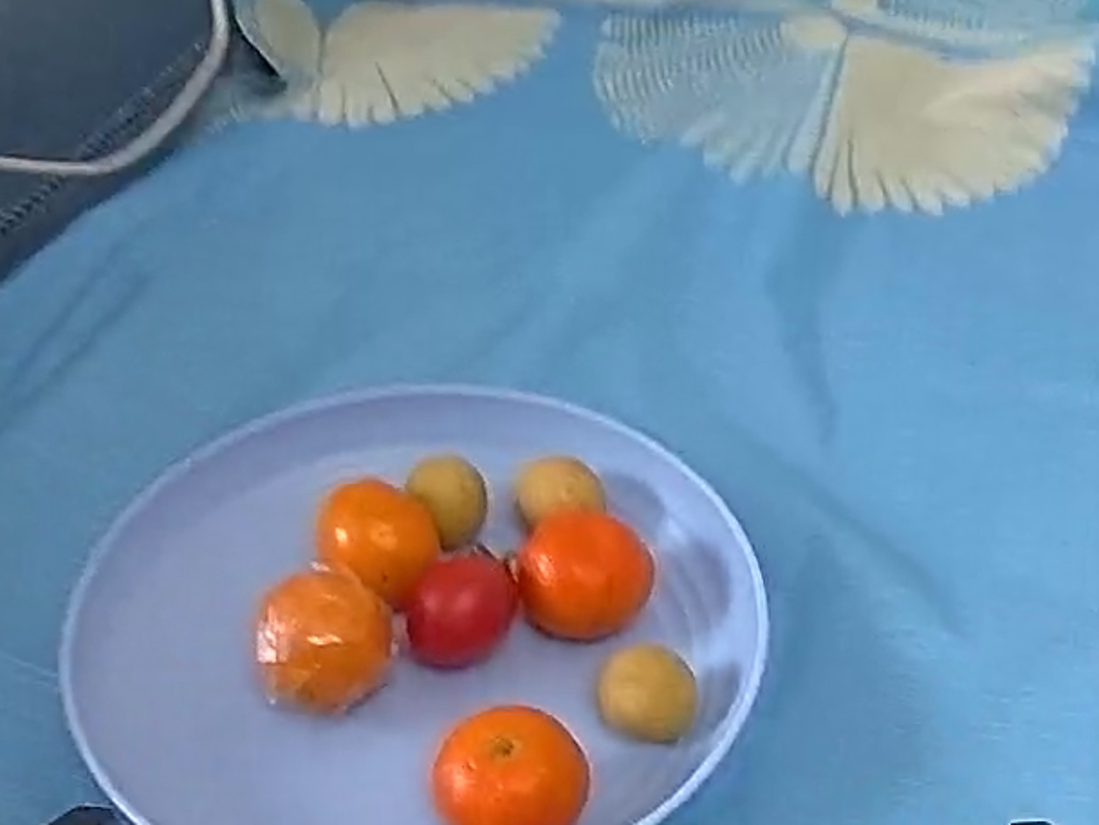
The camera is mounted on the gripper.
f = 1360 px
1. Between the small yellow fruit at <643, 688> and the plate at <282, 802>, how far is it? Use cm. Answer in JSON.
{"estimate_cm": 9.8}
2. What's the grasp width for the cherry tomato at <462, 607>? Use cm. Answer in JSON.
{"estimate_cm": 3.0}
